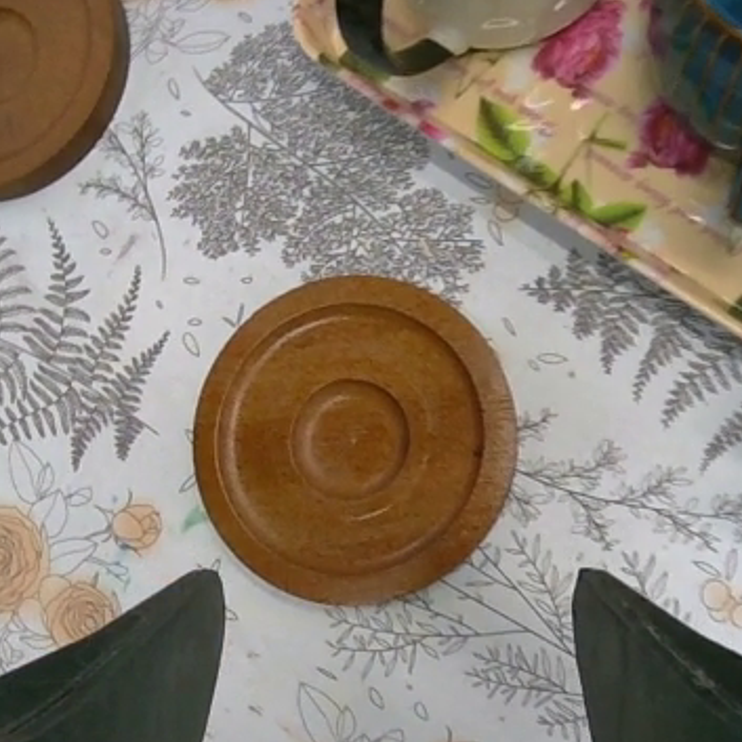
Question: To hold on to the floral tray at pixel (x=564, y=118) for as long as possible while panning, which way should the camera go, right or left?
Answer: right

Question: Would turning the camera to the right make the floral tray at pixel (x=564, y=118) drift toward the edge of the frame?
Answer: no

